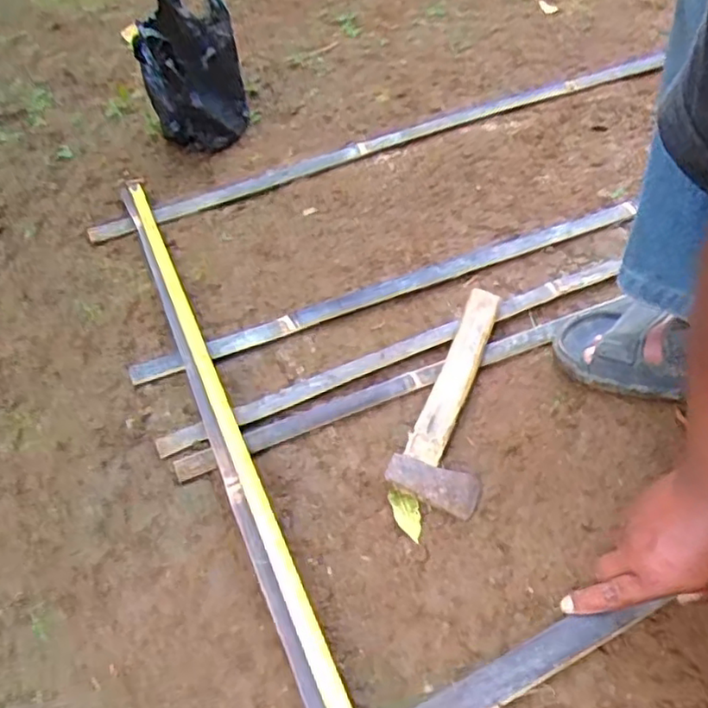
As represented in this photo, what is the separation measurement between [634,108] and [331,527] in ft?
2.984

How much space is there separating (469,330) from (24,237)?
0.686 m

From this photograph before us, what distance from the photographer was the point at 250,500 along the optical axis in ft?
1.938

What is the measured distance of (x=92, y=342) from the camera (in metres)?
0.806

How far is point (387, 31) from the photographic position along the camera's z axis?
52.95 inches

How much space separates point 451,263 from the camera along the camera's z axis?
0.815 meters

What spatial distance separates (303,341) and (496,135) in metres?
0.538

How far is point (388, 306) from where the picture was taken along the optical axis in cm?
79.3

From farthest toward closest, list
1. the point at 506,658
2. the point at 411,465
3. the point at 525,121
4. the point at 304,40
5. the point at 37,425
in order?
1. the point at 304,40
2. the point at 525,121
3. the point at 37,425
4. the point at 411,465
5. the point at 506,658

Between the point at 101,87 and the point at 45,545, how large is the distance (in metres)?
1.029

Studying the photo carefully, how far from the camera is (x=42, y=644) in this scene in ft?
1.818

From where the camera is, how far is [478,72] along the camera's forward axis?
120.8 centimetres

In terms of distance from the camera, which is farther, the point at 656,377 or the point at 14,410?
the point at 14,410

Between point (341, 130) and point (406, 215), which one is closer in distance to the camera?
point (406, 215)

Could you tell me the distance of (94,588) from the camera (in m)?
0.584

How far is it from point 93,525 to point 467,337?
1.402ft

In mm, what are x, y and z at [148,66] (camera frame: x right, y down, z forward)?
(-305, -427, 996)

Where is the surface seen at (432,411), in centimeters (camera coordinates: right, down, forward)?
(8.1, 5.9, 65.3)

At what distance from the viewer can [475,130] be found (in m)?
1.066

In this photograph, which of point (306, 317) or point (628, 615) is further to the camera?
point (306, 317)

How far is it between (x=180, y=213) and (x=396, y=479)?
0.579 meters

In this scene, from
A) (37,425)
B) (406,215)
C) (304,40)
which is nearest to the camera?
(37,425)

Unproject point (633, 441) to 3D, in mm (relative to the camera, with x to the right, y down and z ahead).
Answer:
(287, 90, 638)
